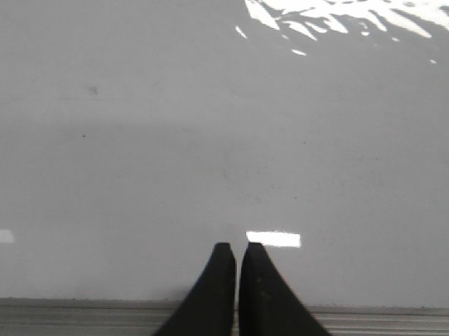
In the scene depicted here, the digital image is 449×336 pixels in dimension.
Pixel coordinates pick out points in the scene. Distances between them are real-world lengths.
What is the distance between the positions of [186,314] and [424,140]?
0.12m

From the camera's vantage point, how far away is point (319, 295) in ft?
0.51

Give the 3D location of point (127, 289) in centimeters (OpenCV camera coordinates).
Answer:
(-3.7, 4.6, 15.9)

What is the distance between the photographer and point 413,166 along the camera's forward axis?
15.6 centimetres

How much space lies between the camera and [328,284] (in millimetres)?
156

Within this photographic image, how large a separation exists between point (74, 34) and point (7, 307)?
10.4 centimetres

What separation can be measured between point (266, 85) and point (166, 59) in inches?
1.59

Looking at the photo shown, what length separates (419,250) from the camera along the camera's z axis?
6.12 inches

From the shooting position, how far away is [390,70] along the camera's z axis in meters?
0.16

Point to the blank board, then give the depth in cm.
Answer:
[224,140], 15.8 cm

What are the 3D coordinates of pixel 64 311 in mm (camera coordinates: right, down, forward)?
(-58, 52, 153)

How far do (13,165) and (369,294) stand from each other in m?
0.14

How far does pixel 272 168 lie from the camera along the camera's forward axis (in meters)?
0.16

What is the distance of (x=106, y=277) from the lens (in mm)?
158

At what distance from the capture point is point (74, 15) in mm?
160
